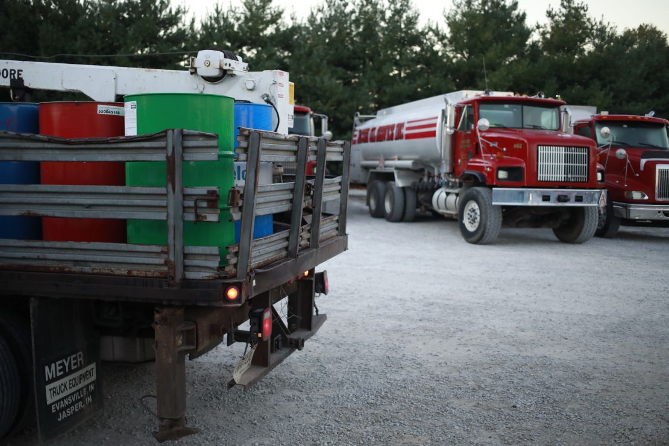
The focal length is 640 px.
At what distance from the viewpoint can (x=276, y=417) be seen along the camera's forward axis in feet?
13.1

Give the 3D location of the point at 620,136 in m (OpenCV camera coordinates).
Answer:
(5.82, -1.76, 13.05)

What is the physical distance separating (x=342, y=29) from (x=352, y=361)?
976 inches

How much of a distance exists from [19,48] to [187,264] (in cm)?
2210

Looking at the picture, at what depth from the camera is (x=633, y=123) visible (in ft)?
42.9

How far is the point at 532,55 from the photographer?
28.1 meters

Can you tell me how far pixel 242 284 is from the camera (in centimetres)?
297

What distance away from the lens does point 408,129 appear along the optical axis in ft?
49.9

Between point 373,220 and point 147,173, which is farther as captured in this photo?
point 373,220

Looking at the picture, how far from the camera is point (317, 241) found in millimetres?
4066

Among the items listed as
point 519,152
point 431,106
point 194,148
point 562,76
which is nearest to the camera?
point 194,148

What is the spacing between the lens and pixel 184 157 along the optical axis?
2.87 metres

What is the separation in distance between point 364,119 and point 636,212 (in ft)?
34.3

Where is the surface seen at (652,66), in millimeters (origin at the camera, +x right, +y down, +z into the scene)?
(13102, -6445, 26422)

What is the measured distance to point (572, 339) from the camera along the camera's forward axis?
5.74 m

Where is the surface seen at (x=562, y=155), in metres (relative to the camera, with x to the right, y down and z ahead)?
(4.08, -1.21, 11.46)

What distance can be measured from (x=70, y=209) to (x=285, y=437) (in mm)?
1754

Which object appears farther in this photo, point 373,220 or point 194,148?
point 373,220

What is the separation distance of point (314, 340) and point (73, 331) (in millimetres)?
2651

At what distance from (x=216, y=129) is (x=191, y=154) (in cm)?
37

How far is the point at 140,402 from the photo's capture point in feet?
13.5

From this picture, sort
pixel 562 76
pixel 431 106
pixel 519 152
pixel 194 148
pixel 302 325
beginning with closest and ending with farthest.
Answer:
pixel 194 148
pixel 302 325
pixel 519 152
pixel 431 106
pixel 562 76

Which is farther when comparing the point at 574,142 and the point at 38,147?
the point at 574,142
